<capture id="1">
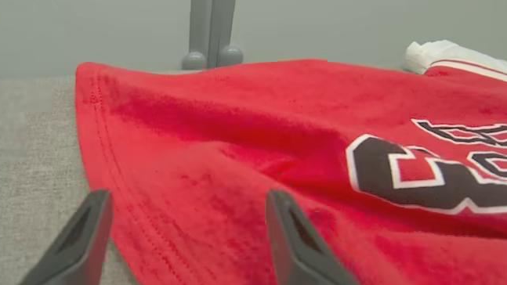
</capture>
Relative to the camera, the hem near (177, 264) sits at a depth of 14 cm.
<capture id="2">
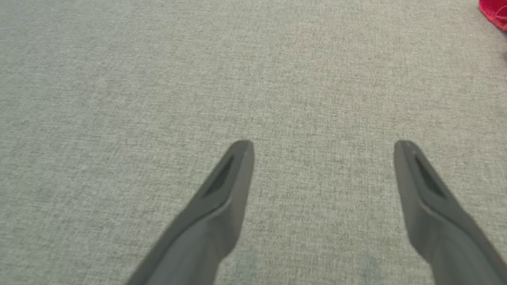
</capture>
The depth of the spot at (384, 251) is 14 cm.
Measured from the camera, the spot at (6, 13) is 30 cm away.
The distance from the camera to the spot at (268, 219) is 15 cm.
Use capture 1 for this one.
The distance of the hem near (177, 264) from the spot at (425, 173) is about 11 cm.
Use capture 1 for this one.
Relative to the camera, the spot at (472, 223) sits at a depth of 18 cm.
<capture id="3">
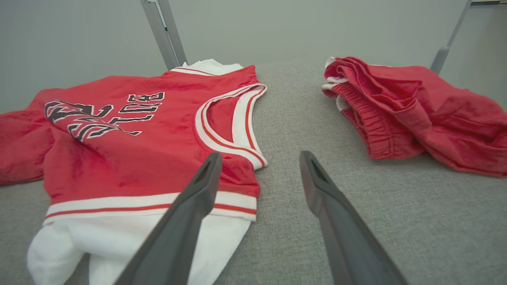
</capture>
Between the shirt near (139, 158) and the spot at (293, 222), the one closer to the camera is the spot at (293, 222).
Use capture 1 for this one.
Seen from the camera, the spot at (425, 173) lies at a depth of 18 cm.
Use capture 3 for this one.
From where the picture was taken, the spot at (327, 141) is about 20 cm away.
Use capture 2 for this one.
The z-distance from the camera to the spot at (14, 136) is 20 cm.
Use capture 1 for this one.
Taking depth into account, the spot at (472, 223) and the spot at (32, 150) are 21 cm apart.
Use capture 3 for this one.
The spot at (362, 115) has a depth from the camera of 16 cm.
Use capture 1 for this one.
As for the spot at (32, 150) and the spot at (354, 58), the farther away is the spot at (354, 58).
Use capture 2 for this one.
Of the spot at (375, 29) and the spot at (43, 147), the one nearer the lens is the spot at (43, 147).
